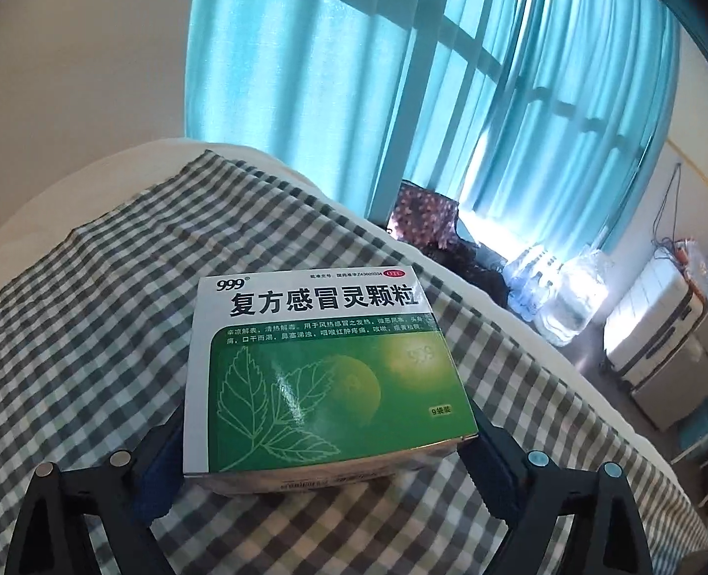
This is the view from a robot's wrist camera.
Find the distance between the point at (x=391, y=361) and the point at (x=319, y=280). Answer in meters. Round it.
Straight-line distance, the point at (x=391, y=361) to the point at (x=319, y=280): 0.04 m.

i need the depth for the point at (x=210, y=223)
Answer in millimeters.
The range from the camera to the point at (x=210, y=223) is 239 mm.

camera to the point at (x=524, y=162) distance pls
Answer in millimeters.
The camera is separated from the point at (x=524, y=162) by 1428 mm.

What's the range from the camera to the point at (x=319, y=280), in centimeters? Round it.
Measured from the camera, the point at (x=319, y=280) is 11 cm away.

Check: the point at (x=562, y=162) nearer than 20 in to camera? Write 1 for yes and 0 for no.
0

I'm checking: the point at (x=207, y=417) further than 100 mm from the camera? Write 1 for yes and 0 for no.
0

